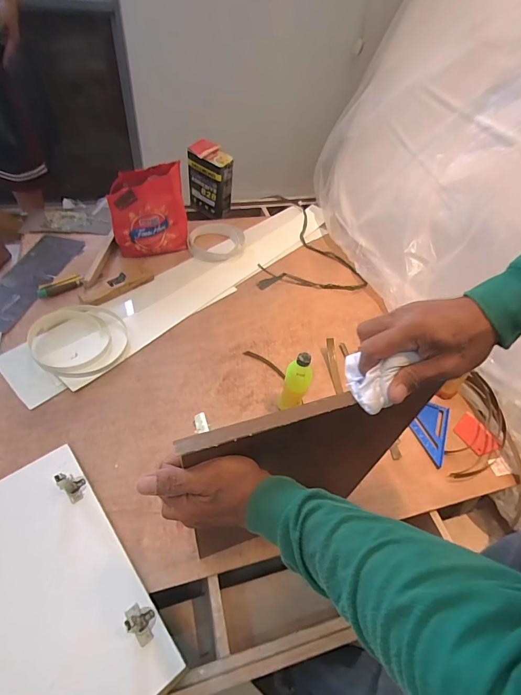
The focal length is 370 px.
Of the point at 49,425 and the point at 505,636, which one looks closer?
the point at 505,636

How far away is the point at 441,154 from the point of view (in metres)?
1.105

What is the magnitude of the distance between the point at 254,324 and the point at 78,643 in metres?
0.836

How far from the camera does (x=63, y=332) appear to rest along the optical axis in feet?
3.395

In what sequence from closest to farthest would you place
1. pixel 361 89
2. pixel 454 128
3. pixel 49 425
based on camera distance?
pixel 49 425 < pixel 454 128 < pixel 361 89

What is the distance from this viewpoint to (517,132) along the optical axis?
0.920 metres

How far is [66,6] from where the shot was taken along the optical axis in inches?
58.10

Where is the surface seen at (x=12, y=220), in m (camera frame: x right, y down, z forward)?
(-1.209, -0.619, 1.792)

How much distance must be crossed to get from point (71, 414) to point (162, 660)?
55.6cm

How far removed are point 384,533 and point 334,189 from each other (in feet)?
4.673

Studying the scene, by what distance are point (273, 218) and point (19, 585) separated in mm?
1417

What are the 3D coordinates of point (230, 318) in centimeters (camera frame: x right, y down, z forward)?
(-9.3, -9.1, 115.4)

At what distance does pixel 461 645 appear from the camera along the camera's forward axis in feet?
0.668

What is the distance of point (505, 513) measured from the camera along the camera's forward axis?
89.9 centimetres

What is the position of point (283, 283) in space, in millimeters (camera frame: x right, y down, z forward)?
(82, -224, 1295)

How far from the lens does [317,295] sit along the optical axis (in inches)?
50.74

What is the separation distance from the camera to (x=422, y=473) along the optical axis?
887mm

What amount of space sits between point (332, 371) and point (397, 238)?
0.555 m

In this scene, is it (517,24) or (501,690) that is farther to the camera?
(517,24)

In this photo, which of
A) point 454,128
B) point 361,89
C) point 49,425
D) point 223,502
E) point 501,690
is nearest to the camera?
point 501,690

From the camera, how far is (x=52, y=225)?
136.3 cm

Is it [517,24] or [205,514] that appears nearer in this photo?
[205,514]

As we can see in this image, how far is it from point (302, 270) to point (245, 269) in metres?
0.214
